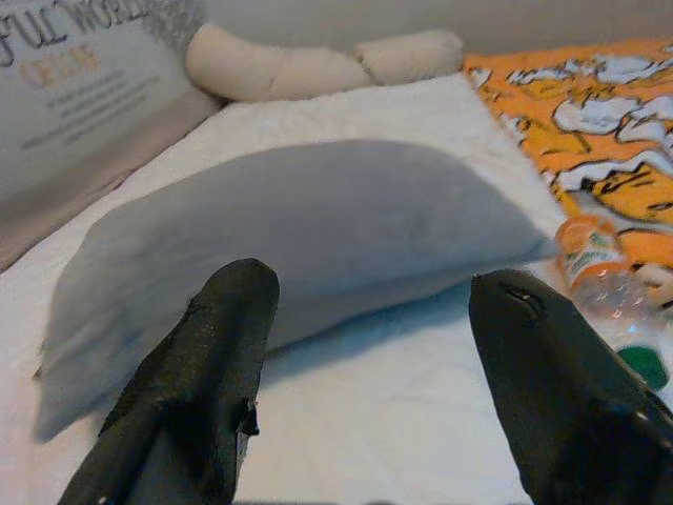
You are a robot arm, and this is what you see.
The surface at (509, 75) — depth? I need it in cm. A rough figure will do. I'd say 95 centimeters.
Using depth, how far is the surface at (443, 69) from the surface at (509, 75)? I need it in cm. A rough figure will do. I'd say 18 centimeters.
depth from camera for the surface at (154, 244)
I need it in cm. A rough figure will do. I'd say 31 centimeters.
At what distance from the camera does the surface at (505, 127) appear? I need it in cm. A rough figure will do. I'd say 74 centimeters.
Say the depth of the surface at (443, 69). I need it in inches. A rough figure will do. About 42 inches from the camera.
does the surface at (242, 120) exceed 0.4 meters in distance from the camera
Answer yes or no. Yes.
